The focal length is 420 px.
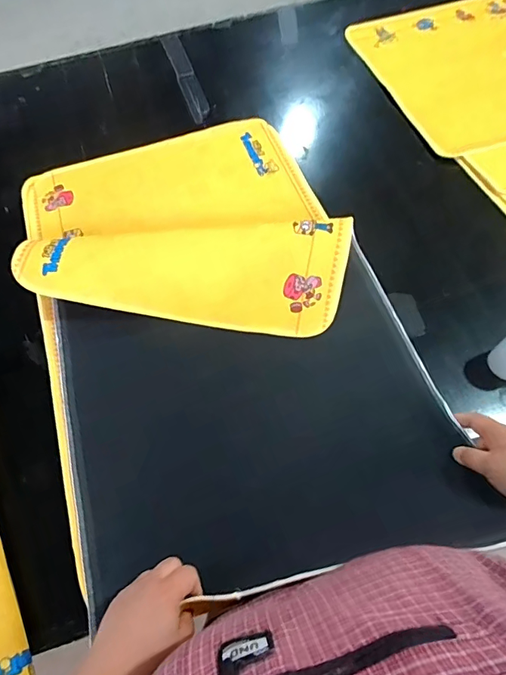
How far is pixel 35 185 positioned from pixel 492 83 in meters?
1.02

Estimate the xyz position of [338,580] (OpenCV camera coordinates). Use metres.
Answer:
(0.064, 0.183, 0.306)

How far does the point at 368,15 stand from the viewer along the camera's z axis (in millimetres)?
1210

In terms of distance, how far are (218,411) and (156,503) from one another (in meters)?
0.14

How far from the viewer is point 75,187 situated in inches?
31.76

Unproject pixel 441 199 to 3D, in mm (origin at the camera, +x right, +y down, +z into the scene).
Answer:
(350, -254, 828)

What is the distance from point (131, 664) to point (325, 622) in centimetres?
20.3

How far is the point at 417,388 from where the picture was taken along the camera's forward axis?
577 mm

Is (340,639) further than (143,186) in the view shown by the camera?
No

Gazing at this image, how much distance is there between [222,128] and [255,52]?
381 millimetres

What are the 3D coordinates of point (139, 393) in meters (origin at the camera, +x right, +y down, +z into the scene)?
(-0.156, 0.078, 0.564)

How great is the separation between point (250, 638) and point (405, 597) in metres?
0.10

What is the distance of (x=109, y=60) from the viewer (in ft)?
3.53

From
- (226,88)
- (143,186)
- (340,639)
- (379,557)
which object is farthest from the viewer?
(226,88)

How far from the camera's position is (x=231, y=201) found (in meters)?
0.80

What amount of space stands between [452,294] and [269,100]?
647 millimetres

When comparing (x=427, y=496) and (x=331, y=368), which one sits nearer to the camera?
(x=427, y=496)

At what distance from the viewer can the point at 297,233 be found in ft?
2.19

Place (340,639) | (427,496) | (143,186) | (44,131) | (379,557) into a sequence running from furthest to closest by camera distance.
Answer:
(44,131), (143,186), (427,496), (379,557), (340,639)

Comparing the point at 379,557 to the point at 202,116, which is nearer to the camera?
the point at 379,557

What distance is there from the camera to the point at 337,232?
66.9 cm

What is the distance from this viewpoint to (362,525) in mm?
517

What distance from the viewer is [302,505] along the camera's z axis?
54.1 centimetres
